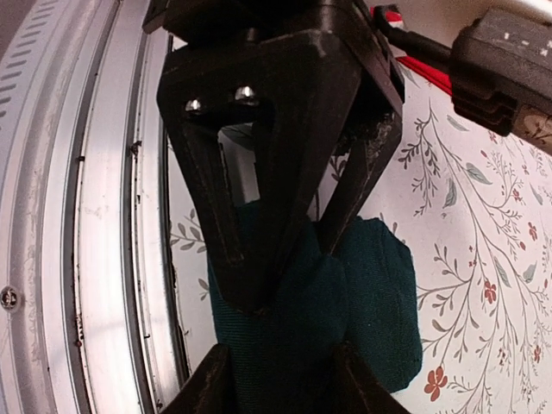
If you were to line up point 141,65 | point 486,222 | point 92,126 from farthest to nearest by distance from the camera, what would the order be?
point 486,222
point 141,65
point 92,126

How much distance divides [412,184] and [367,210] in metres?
0.040

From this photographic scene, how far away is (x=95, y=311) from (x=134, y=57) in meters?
0.144

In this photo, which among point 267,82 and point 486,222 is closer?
point 267,82

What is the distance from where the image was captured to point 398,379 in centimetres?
10.8

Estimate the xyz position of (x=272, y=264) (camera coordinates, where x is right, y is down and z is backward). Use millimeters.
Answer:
(-2, 16, -79)

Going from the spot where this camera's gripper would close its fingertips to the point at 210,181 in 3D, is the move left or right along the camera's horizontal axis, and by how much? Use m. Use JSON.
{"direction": "left", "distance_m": 0.022}

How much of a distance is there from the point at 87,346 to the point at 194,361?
0.151ft

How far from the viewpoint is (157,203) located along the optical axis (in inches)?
4.87

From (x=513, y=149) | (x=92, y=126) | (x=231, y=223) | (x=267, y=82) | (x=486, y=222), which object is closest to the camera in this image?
(x=267, y=82)

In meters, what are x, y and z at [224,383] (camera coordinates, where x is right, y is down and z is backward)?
(-0.014, 0.047, -0.067)

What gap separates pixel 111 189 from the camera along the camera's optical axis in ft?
0.394

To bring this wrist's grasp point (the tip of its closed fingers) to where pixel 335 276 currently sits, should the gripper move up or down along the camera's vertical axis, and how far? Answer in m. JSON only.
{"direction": "up", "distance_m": 0.029}

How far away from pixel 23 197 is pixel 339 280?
0.146 m

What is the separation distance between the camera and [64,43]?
0.459ft

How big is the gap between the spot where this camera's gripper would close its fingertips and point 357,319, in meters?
0.037

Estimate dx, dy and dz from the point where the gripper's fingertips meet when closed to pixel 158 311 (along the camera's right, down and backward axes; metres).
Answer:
(-0.050, -0.009, -0.014)

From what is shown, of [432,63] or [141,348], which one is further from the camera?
[141,348]

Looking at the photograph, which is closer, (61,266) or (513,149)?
(61,266)

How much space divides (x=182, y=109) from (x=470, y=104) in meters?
0.085

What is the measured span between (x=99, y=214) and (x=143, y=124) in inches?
2.01

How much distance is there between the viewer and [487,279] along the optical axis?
0.510 ft

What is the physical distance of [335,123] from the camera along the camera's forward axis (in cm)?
6.9

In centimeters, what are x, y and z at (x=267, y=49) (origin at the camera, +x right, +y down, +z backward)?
(-0.2, -3.6, -6.2)

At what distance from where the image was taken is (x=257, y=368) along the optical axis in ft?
0.274

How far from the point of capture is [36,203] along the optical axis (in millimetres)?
106

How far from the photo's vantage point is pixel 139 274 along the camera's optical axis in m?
0.111
